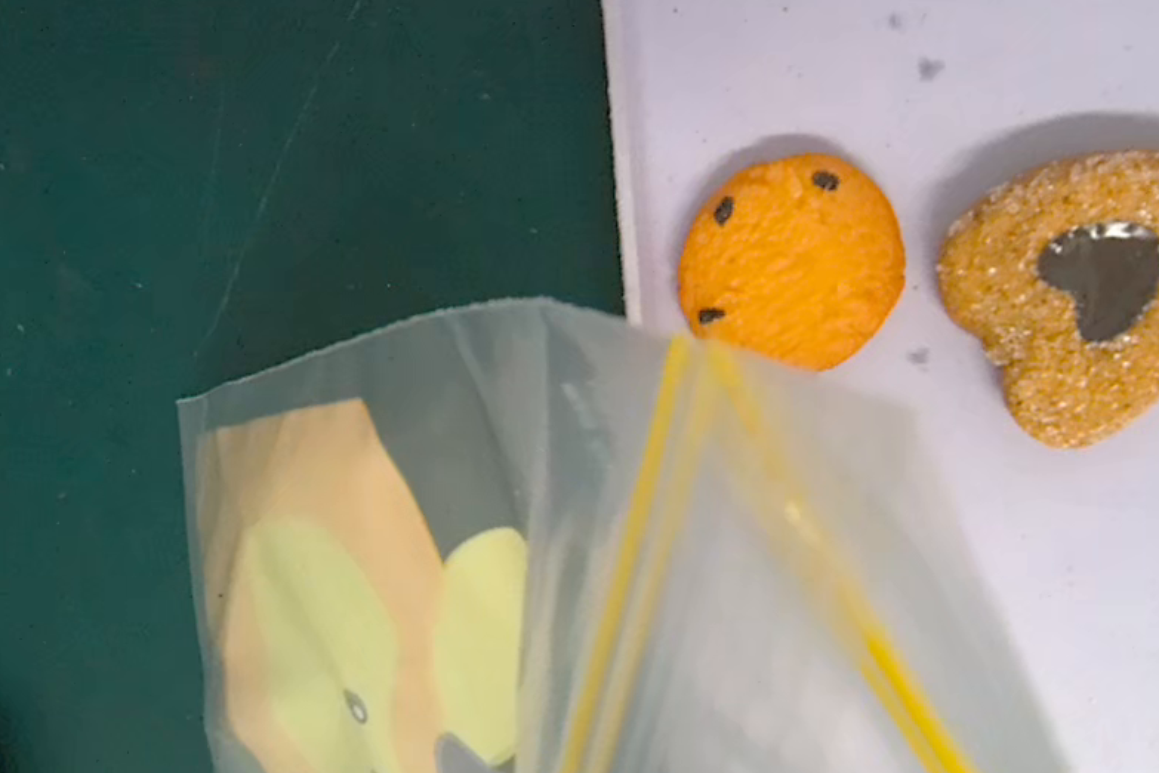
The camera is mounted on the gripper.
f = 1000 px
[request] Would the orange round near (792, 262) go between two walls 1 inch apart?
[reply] Nope.
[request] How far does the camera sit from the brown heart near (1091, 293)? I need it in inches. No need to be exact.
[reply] 7
